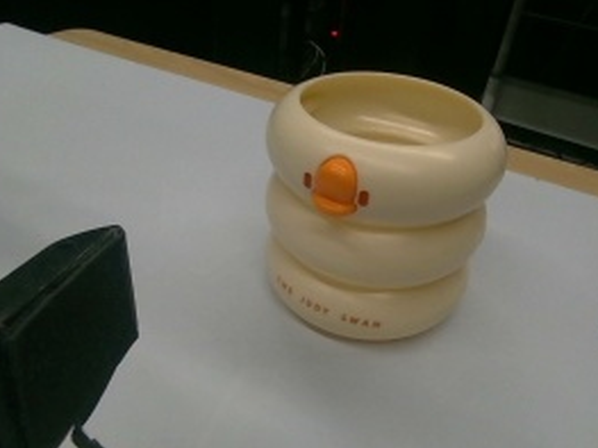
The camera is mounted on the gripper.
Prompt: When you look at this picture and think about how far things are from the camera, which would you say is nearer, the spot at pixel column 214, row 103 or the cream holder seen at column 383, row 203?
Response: The cream holder seen at column 383, row 203.

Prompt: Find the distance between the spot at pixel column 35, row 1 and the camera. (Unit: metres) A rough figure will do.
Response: 1.29 metres.

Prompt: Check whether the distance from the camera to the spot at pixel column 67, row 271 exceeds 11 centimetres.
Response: No.

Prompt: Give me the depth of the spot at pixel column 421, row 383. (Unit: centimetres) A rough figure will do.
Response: 21 centimetres.

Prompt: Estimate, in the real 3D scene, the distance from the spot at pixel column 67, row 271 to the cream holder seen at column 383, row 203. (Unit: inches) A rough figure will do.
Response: 5 inches.

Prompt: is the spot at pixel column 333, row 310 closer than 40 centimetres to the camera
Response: Yes.

